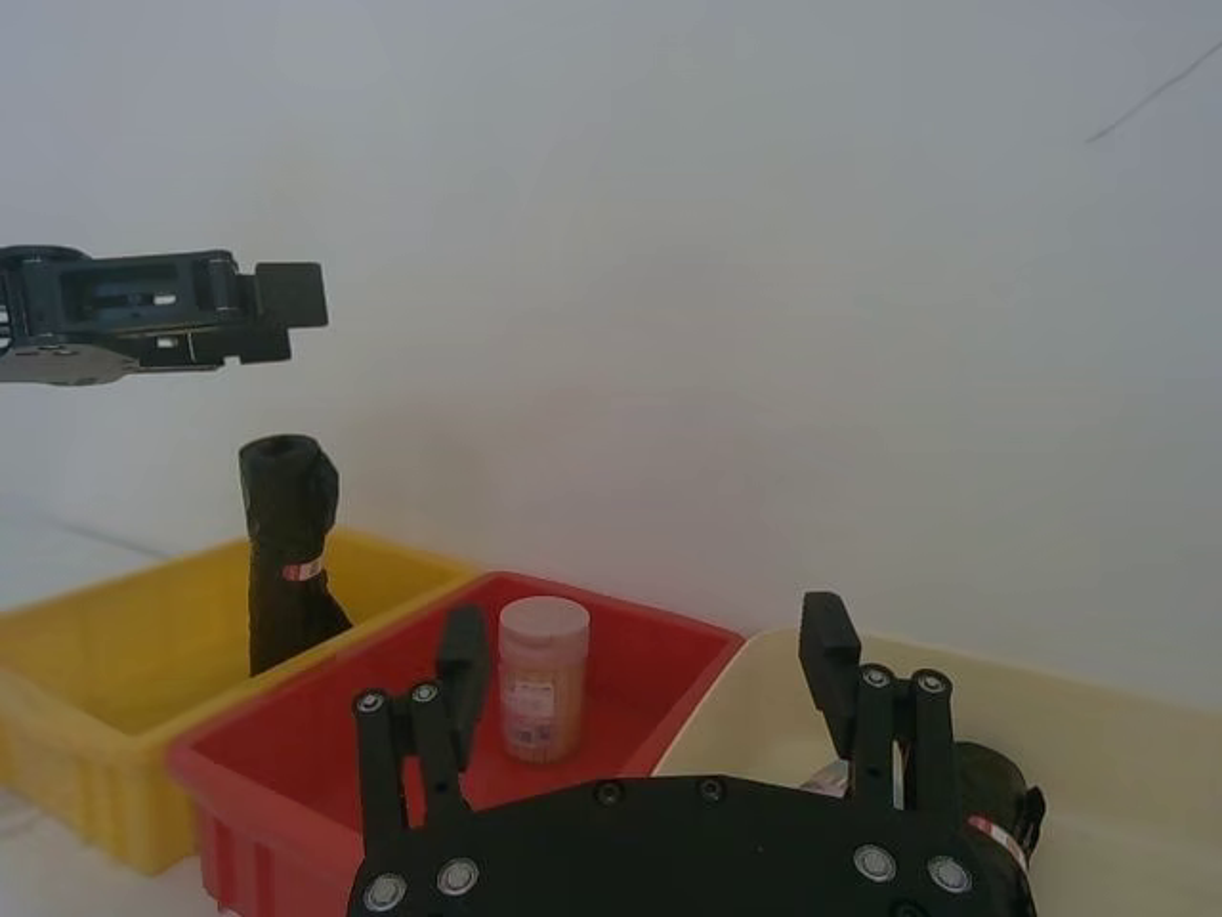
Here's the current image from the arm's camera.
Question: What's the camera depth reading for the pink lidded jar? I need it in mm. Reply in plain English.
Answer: The pink lidded jar sits about 396 mm away.

